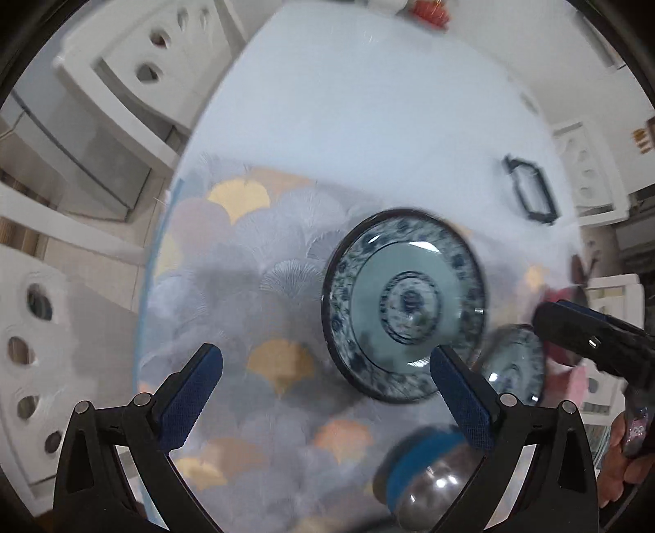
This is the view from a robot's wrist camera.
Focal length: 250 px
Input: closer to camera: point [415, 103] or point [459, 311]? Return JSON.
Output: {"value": "point [459, 311]"}
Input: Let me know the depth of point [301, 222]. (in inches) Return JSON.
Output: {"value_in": 7}
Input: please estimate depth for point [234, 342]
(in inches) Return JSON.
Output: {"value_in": 6}
